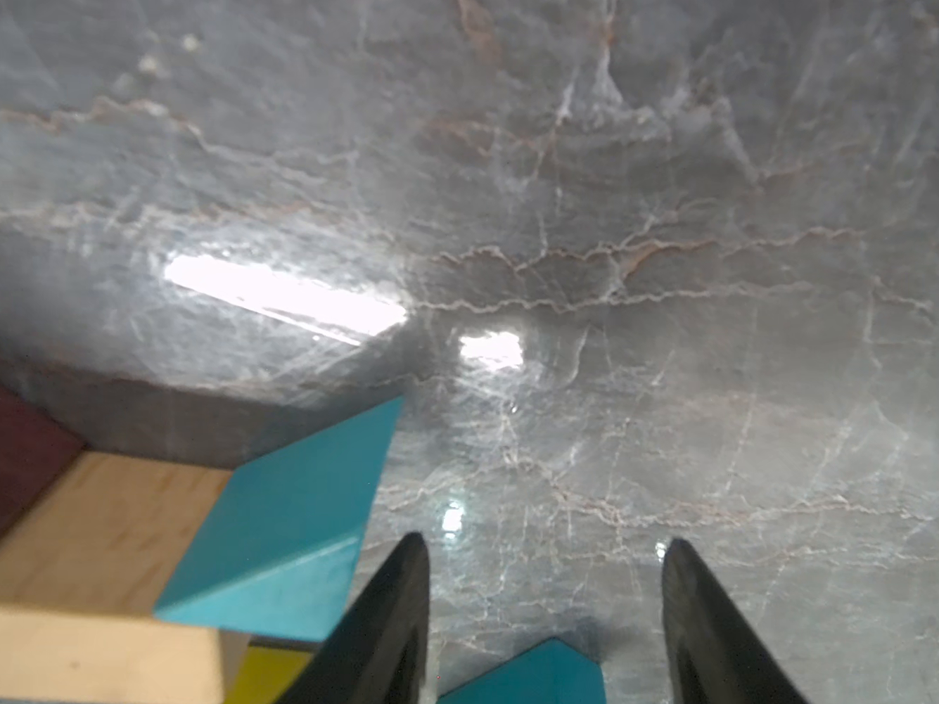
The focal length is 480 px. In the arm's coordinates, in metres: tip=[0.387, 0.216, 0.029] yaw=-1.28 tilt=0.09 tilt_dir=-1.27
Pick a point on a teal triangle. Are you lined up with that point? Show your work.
Teal triangle: pixel (293, 529)
Spot straight below the gripper: (535, 486)
Error right in the image: about -0.043 m
Error up in the image: about 0.018 m (measured in the arm's xy plane; from this camera angle, the point appears below the landing spot)
Image right, in the arm's axes = (cos(yaw), sin(yaw)) = (cos(-1.28), sin(-1.28)) = (0.287, -0.958)
Image up, in the arm's axes = (-sin(yaw), cos(yaw)) = (0.958, 0.287)
Move = error right * image right + error up * image up = -0.043 * (0.287, -0.958) + 0.018 * (0.958, 0.287) = (0.005, 0.046) m
Target = tip + move = (0.387, 0.216) + (0.005, 0.046) = (0.392, 0.262) m
Distance to move = sqrt(0.005^2 + 0.046^2) = 0.046 m
Lined up (within 0.02 m)? 0.046 >= 0.02, so no
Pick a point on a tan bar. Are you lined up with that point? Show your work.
Tan bar: pixel (97, 543)
Spot straight below the gripper: (535, 486)
Error right in the image: about -0.080 m
Error up in the image: about 0.011 m (measured in the arm's xy plane; from this camera angle, the point appears below the landing spot)
Image right, in the arm's axes = (cos(yaw), sin(yaw)) = (cos(-1.28), sin(-1.28)) = (0.287, -0.958)
Image up, in the arm's axes = (-sin(yaw), cos(yaw)) = (0.958, 0.287)
Move = error right * image right + error up * image up = -0.080 * (0.287, -0.958) + 0.011 * (0.958, 0.287) = (-0.012, 0.080) m
Target = tip + move = (0.387, 0.216) + (-0.012, 0.080) = (0.375, 0.296) m
Distance to move = sqrt((-0.012)^2 + 0.080^2) = 0.081 m
Lined up (within 0.02 m)? 0.081 >= 0.02, so no
